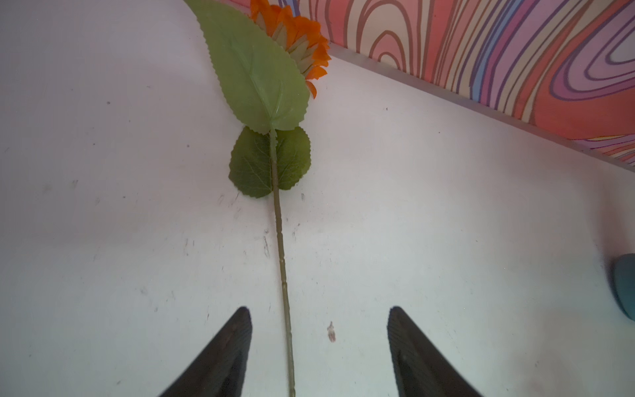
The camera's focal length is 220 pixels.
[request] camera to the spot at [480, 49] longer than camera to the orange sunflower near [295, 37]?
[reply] yes
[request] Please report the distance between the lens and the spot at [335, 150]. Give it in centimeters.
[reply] 23.1
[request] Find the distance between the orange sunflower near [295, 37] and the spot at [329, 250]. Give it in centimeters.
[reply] 16.7
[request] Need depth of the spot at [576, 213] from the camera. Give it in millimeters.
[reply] 346
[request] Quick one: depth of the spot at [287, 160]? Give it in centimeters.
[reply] 18.9
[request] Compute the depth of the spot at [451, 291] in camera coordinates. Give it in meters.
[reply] 0.236
